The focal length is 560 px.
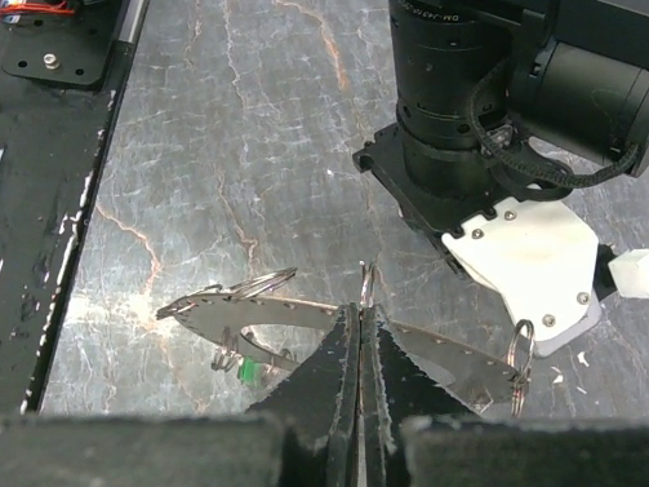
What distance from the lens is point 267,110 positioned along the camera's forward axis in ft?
1.445

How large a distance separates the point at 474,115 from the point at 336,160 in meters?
0.208

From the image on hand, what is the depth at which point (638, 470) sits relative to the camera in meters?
0.030

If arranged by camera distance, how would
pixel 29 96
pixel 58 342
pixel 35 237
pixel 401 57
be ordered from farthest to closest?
pixel 29 96, pixel 35 237, pixel 58 342, pixel 401 57

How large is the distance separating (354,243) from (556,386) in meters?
0.172

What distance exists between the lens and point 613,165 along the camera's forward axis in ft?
0.642

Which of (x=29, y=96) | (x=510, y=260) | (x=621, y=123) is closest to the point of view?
(x=621, y=123)

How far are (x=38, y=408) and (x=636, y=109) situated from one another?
355mm

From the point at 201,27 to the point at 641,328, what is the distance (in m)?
0.418

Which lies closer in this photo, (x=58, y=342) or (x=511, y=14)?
(x=511, y=14)

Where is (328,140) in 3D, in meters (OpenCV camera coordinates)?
(0.004, -0.080, 0.434)

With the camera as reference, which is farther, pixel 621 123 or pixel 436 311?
pixel 436 311

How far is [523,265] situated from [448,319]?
133 millimetres

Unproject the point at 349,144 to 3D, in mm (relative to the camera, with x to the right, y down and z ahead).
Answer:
(20, -77, 434)

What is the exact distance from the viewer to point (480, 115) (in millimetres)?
232

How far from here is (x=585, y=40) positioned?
18.2 cm

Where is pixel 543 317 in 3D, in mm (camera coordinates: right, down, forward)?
(101, 34, 249)

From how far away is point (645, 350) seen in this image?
1.268 feet

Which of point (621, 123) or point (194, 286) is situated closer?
point (621, 123)

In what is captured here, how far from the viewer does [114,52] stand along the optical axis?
0.449 metres

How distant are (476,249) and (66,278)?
0.871 ft

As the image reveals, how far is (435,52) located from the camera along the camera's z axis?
217 millimetres

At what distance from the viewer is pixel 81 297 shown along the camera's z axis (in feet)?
1.216
